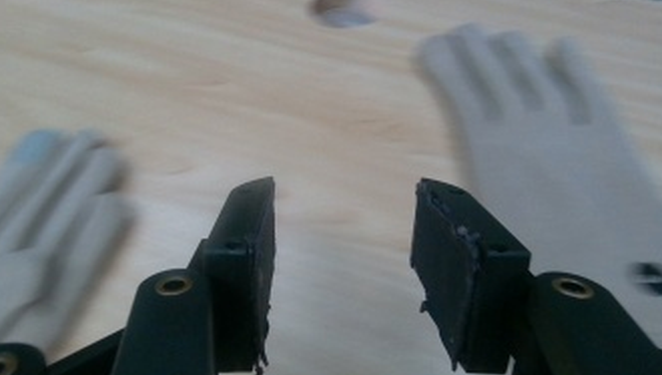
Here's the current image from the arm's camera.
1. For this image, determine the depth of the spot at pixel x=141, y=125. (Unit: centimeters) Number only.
23.5
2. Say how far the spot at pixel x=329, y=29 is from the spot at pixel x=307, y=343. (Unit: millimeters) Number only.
209
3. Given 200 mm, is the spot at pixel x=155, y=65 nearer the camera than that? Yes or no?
No
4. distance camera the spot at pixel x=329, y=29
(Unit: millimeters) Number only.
294
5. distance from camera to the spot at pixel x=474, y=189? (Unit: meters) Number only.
0.206
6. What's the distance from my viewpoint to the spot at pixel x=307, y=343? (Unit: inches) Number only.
6.6
